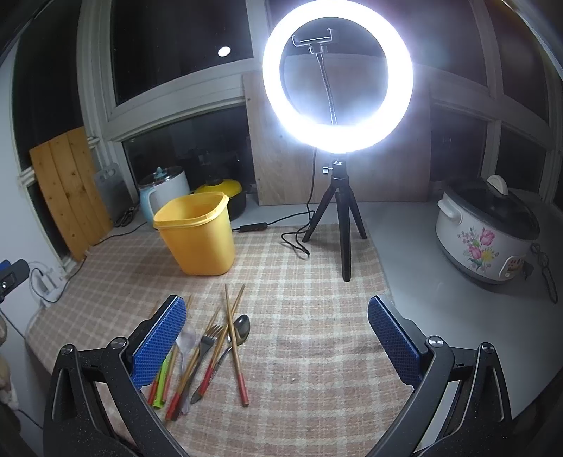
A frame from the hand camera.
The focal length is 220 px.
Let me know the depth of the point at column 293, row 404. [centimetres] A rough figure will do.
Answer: 21 centimetres
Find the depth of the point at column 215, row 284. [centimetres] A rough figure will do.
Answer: 41 centimetres
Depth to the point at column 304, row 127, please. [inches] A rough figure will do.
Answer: 13 inches
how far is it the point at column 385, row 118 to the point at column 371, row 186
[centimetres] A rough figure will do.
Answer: 38 centimetres
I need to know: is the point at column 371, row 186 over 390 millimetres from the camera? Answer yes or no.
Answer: Yes
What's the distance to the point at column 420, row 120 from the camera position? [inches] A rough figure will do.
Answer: 18 inches
